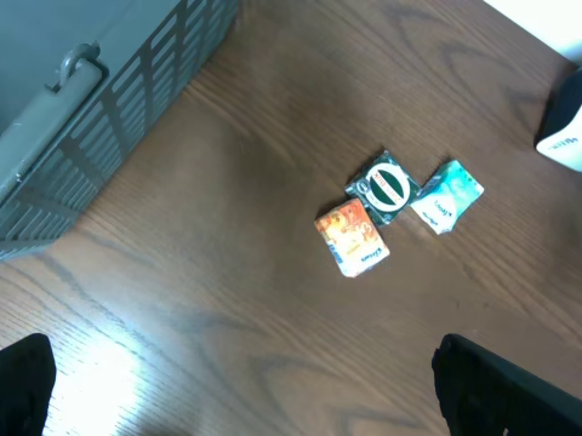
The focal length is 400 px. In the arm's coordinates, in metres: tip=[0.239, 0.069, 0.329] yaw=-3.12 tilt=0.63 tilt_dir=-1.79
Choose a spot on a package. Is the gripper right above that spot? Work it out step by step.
Package: at (347, 229)
Going straight down, the gripper lands at: (185, 295)
Error right in the image ≈ 0.171 m
Error up in the image ≈ 0.071 m
Image right, in the arm's axes = (cos(yaw), sin(yaw)) = (cos(-3.12), sin(-3.12)) = (-1.000, -0.022)
Image up, in the arm's axes = (-sin(yaw), cos(yaw)) = (0.022, -1.000)
Move = error right × image right + error up × image up = 0.171 × (-1.000, -0.022) + 0.071 × (0.022, -1.000) = (-0.169, -0.075) m
Goal = tip + move = (0.239, 0.069) + (-0.169, -0.075) = (0.070, -0.006) m
Distance to move = √((-0.169)² + (-0.075)²) = 0.185 m
Lined up (within 0.02 m)? 0.185 ≥ 0.02, so no
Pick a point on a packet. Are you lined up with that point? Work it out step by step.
Packet: at (384, 187)
Going straight down, the gripper lands at: (185, 295)
Error right in the image ≈ 0.221 m
Error up in the image ≈ 0.122 m
Image right, in the arm's axes = (cos(yaw), sin(yaw)) = (cos(-3.12), sin(-3.12)) = (-1.000, -0.022)
Image up, in the arm's axes = (-sin(yaw), cos(yaw)) = (0.022, -1.000)
Move = error right × image right + error up × image up = 0.221 × (-1.000, -0.022) + 0.122 × (0.022, -1.000) = (-0.218, -0.127) m
Goal = tip + move = (0.239, 0.069) + (-0.218, -0.127) = (0.021, -0.058) m
Distance to move = √((-0.218)² + (-0.127)²) = 0.252 m
Lined up (within 0.02 m)? 0.252 ≥ 0.02, so no
